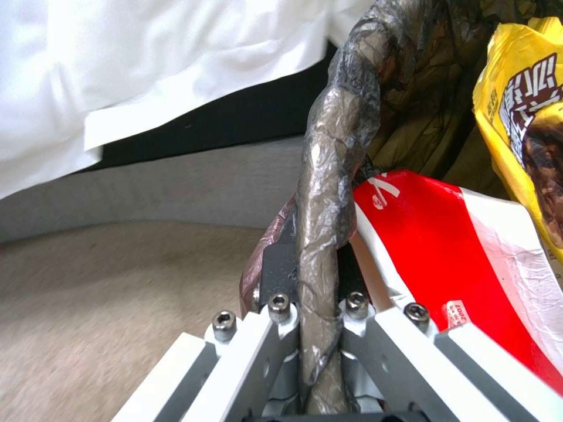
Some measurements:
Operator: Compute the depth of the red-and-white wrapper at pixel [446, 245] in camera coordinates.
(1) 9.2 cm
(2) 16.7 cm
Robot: (2)
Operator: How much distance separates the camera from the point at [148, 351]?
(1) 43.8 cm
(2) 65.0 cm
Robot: (1)
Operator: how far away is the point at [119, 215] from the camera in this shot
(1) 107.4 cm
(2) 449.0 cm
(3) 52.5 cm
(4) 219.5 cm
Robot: (3)
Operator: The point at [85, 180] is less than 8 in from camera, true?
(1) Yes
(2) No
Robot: (2)
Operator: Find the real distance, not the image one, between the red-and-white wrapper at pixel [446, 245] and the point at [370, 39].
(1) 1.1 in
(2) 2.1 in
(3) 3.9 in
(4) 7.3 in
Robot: (3)
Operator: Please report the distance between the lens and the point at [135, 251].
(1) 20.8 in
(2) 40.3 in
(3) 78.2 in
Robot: (1)
